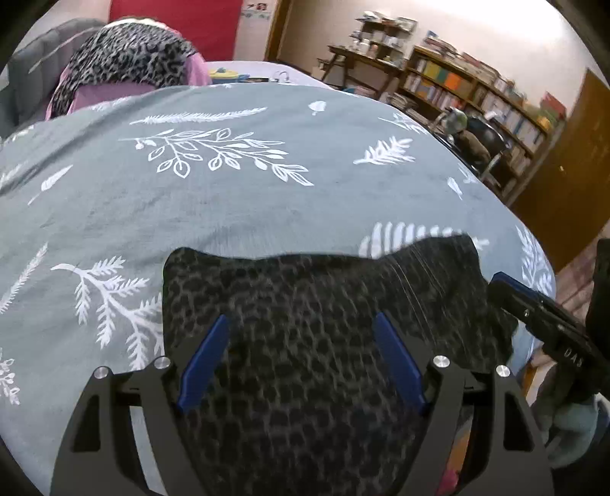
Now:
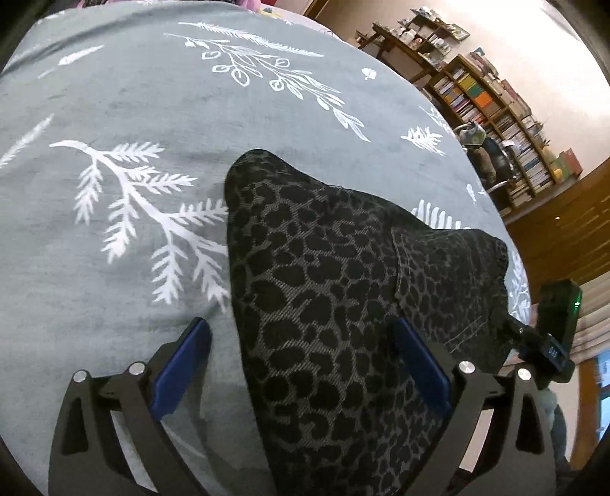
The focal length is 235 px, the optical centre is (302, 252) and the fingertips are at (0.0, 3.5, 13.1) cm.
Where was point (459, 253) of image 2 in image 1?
[384, 278]
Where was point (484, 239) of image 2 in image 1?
[431, 247]
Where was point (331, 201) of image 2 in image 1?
[226, 282]
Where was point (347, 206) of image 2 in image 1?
[244, 280]
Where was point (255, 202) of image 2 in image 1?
[168, 297]
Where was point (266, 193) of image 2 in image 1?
[175, 288]
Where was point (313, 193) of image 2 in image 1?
[208, 280]
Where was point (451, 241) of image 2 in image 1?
[377, 269]
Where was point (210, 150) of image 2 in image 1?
[155, 254]
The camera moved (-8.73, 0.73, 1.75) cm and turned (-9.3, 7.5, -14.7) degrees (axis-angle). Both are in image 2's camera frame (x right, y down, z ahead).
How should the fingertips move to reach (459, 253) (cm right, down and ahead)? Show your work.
In image 1: (384, 278)
Lens distortion: too large to triangulate
Depth by eye ≈ 15.3 cm
Right of the camera ≈ 12.2 cm
Down from the camera ≈ 0.0 cm
From the fingertips = (right, down, depth) − fingertips = (12.2, 0.0, 15.3) − (0.0, 3.5, 13.1) = (12.2, -3.5, 2.2) cm
Between the fingers? no
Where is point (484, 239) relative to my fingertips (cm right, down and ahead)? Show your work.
In image 1: (431, 247)
Lens distortion: too large to triangulate
Depth by eye ≈ 18.7 cm
Right of the camera ≈ 18.6 cm
Down from the camera ≈ -1.4 cm
From the fingertips = (right, down, depth) − fingertips = (18.6, -1.4, 18.7) − (0.0, 3.5, 13.1) = (18.6, -4.9, 5.6) cm
Between the fingers? no
